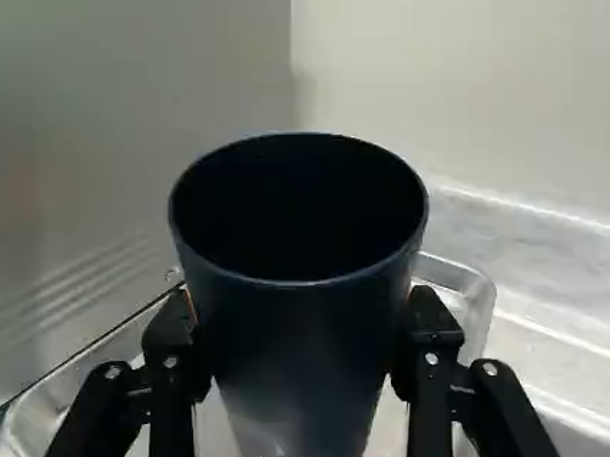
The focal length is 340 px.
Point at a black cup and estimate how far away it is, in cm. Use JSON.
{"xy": [299, 227], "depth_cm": 16.4}
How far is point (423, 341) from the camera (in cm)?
12.1
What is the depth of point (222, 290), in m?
0.086
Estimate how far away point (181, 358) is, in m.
0.121
